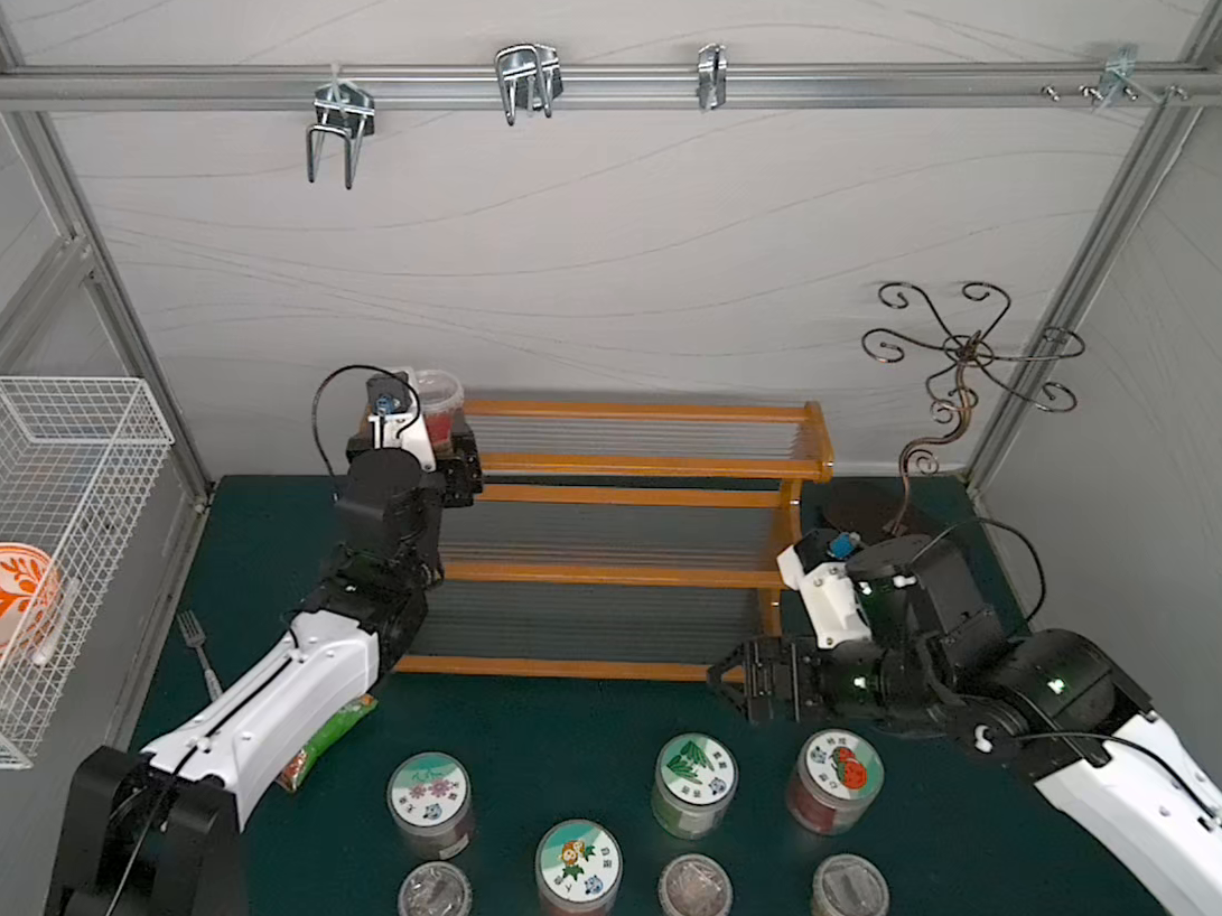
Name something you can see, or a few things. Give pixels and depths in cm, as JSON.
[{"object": "metal hook", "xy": [1121, 77], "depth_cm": 78.9}, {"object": "metal single hook", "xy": [711, 83], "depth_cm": 80.8}, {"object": "orange patterned bowl", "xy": [20, 587], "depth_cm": 69.1}, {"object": "metal scroll hook stand", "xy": [972, 358], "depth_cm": 93.0}]
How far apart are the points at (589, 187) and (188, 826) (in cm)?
77.3
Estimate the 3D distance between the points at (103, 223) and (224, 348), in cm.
19.8
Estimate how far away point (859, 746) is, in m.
0.87
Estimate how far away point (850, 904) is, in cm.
79.6
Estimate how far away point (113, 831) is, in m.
0.45
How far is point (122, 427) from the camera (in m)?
0.73
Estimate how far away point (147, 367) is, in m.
1.09
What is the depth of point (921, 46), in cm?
83.6
